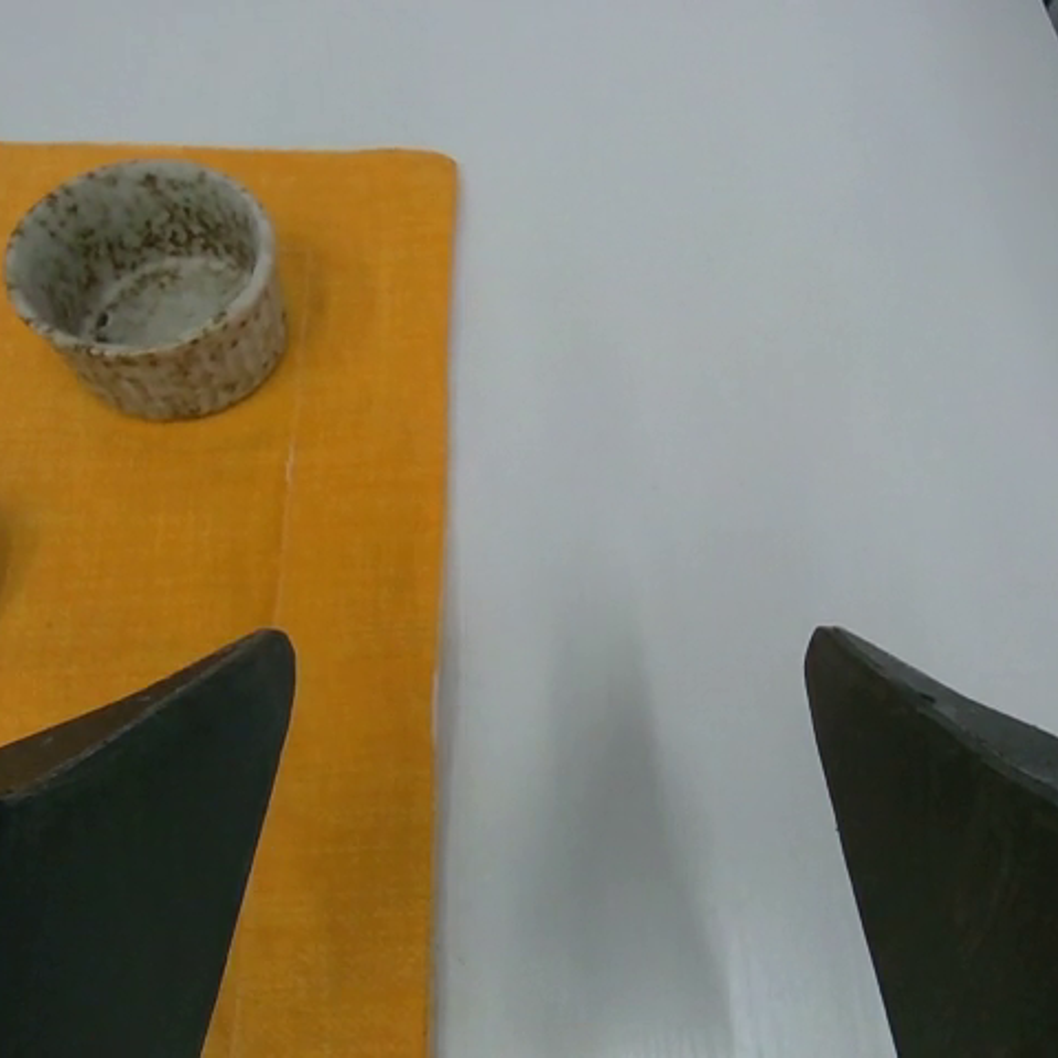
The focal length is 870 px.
3 cm of clearance, enough for the speckled cup at <142, 265>?
(A) Yes
(B) No
-> B
